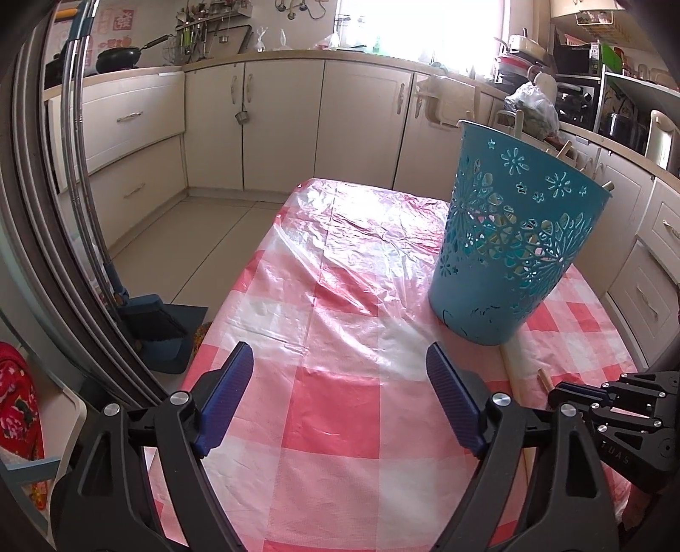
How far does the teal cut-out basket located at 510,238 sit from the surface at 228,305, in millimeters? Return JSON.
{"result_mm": 207}
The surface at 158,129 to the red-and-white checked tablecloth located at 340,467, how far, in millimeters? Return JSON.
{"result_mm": 1336}
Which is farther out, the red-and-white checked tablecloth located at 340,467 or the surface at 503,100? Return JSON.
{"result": "surface at 503,100"}
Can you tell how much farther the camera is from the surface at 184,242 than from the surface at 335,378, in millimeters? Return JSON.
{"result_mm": 812}
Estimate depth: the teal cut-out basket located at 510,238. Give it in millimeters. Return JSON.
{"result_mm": 135}
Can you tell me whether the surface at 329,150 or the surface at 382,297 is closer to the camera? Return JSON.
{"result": "surface at 382,297"}
